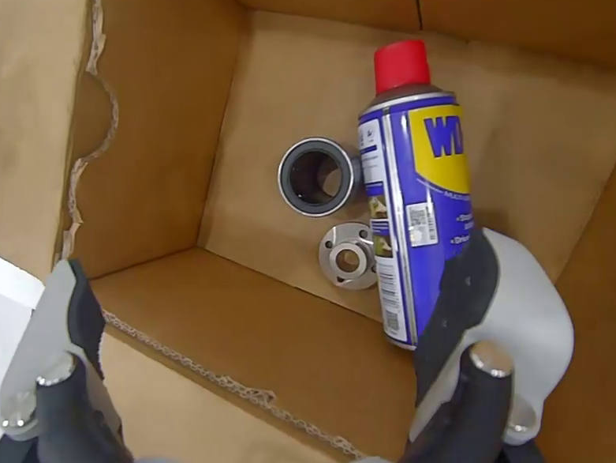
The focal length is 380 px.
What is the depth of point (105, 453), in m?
0.068
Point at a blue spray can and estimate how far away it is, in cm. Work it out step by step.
Location: (419, 193)
Edge pixels: (369, 200), (470, 187)
Size in the image = √((470 - 369)² + (200 - 187)²) = 102 px
Physical size ≈ 6.2 cm
Distance from the camera = focal length · physical size / size in the image = 380 · 6.2 / 102 = 23.1 cm
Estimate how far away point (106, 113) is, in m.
0.232
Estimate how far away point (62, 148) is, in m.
0.219
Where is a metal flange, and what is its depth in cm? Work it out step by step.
Location: (348, 256)
Edge pixels: (341, 223), (351, 290)
Size in the image = √((351 - 341)² + (290 - 223)²) = 68 px
Physical size ≈ 5.6 cm
Distance from the camera = focal length · physical size / size in the image = 380 · 5.6 / 68 = 31.3 cm
